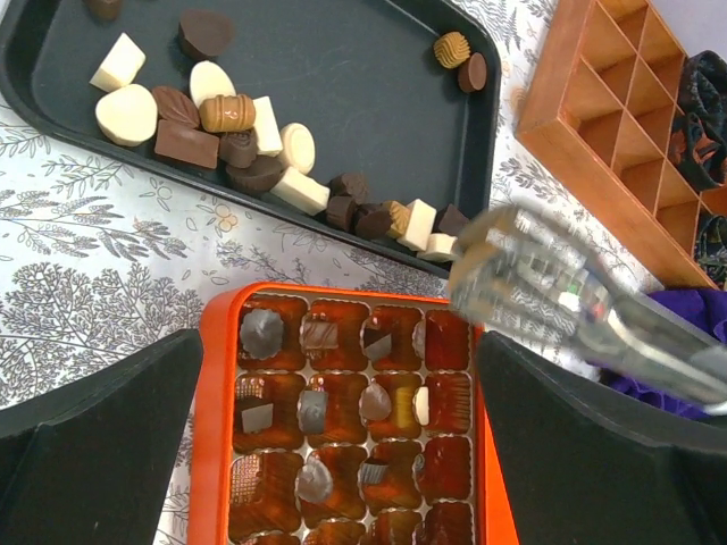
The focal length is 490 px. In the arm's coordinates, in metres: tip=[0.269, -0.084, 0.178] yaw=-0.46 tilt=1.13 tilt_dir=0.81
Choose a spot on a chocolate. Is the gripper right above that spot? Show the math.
Chocolate: at (205, 25)
Spot straight below the gripper: (219, 348)
Offset right in the image ≈ -0.010 m
Offset up in the image ≈ 0.202 m
Image right, in the arm's axes = (cos(yaw), sin(yaw)) = (cos(-0.46), sin(-0.46)) = (0.896, -0.444)
Image up, in the arm's axes = (-sin(yaw), cos(yaw)) = (0.444, 0.896)
Move = offset right × image right + offset up × image up = -0.010 × (0.896, -0.444) + 0.202 × (0.444, 0.896) = (0.081, 0.185) m
Goal = tip + move = (0.269, -0.084) + (0.081, 0.185) = (0.350, 0.101) m
Length of the move = √(0.081² + 0.185²) = 0.202 m
Lined up (within 0.02 m)? 0.202 ≥ 0.02, so no
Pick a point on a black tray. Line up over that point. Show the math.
Black tray: at (332, 56)
Spot straight below the gripper: (219, 348)
Offset right in the image ≈ 0.091 m
Offset up in the image ≈ 0.224 m
Image right, in the arm's axes = (cos(yaw), sin(yaw)) = (cos(-0.46), sin(-0.46)) = (0.896, -0.444)
Image up, in the arm's axes = (-sin(yaw), cos(yaw)) = (0.444, 0.896)
Move = offset right × image right + offset up × image up = 0.091 × (0.896, -0.444) + 0.224 × (0.444, 0.896) = (0.181, 0.160) m
Goal = tip + move = (0.269, -0.084) + (0.181, 0.160) = (0.450, 0.076) m
Length of the move = √(0.181² + 0.160²) = 0.242 m
Lined up already (within 0.02 m)? 0.242 ≥ 0.02, so no
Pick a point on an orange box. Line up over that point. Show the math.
Orange box: at (208, 525)
Spot straight below the gripper: (219, 348)
Offset right in the image ≈ 0.003 m
Offset up in the image ≈ -0.089 m
Image right, in the arm's axes = (cos(yaw), sin(yaw)) = (cos(-0.46), sin(-0.46)) = (0.896, -0.444)
Image up, in the arm's axes = (-sin(yaw), cos(yaw)) = (0.444, 0.896)
Move = offset right × image right + offset up × image up = 0.003 × (0.896, -0.444) + (-0.089) × (0.444, 0.896) = (-0.037, -0.081) m
Goal = tip + move = (0.269, -0.084) + (-0.037, -0.081) = (0.232, -0.165) m
Length of the move = √((-0.037)² + (-0.081)²) = 0.089 m
Lined up already (within 0.02 m)? 0.089 ≥ 0.02, so no
